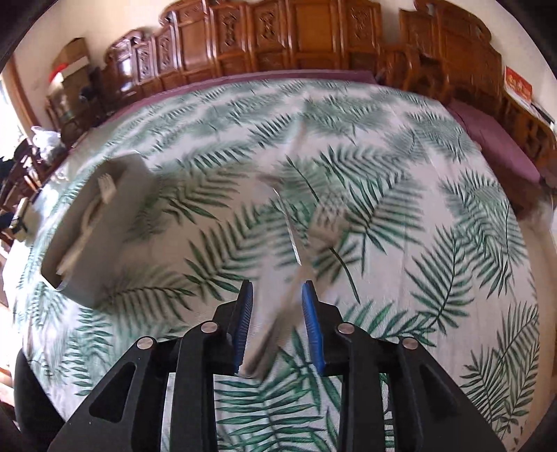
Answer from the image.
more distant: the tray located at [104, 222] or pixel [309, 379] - The tray located at [104, 222]
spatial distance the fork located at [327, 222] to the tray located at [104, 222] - 23.7 centimetres
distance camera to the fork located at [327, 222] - 19.6 centimetres
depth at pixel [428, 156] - 23.9 centimetres
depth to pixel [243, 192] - 23.1 centimetres
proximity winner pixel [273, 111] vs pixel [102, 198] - Pixel [102, 198]
